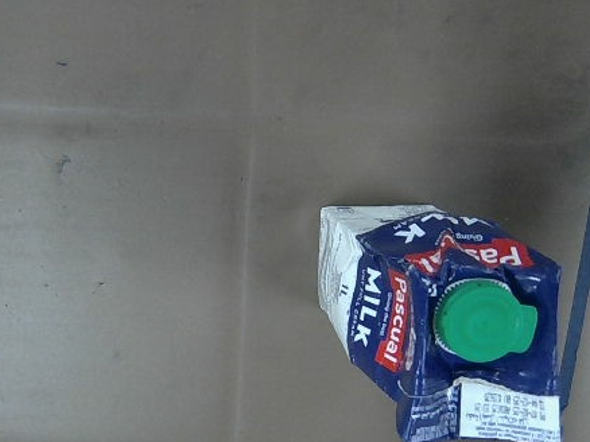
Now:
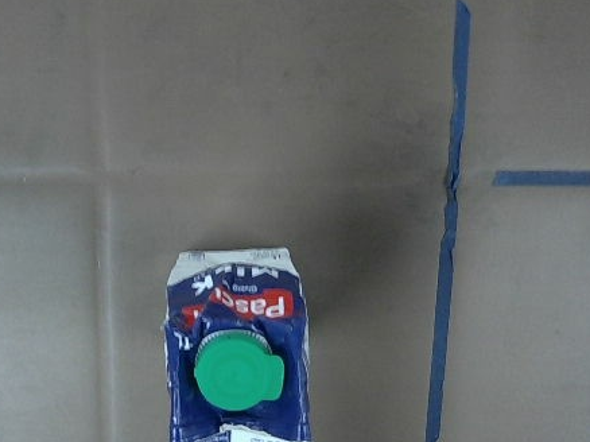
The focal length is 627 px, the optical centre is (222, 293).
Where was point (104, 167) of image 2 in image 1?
[250, 114]
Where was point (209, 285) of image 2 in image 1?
[419, 233]
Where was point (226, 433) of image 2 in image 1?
[458, 386]
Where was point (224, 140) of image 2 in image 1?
[378, 89]
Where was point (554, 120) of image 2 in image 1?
out of view
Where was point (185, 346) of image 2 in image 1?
[432, 293]
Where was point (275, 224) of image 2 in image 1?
[423, 179]
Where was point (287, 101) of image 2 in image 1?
[447, 50]
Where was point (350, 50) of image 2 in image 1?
out of view
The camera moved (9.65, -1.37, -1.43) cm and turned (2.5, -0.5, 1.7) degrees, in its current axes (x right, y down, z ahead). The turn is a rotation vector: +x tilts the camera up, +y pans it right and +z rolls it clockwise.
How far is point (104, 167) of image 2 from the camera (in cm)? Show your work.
In image 1: (250, 114)
Lens distortion: small
Corrected for the turn = (250, 114) rotated by (-2.5, 0.5, -1.7) degrees = (250, 142)
Parallax in x = 250 − 104 = 146 px
Pixels from centre = 250 − 222 = 28 px
Depth = (focal length × move right − pixels from centre × move ahead) ÷ parallax = (627 × 9.65 − 28 × (-1.43)) ÷ 146 = (6050.55 − (-40.04)) ÷ 146 = 6090.59 ÷ 146 = 41.7 cm
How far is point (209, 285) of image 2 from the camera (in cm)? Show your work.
In image 1: (419, 233)
Lens distortion: small
Corrected for the turn = (419, 233) rotated by (-2.5, 0.5, -1.7) degrees = (423, 254)
Parallax in x = 423 − 209 = 214 px
Pixels from centre = 423 − 222 = 201 px
Depth = (focal length × move right − pixels from centre × move ahead) ÷ parallax = (627 × 9.65 − 201 × (-1.43)) ÷ 214 = (6050.55 − (-287.43)) ÷ 214 = 6337.98 ÷ 214 = 29.6 cm
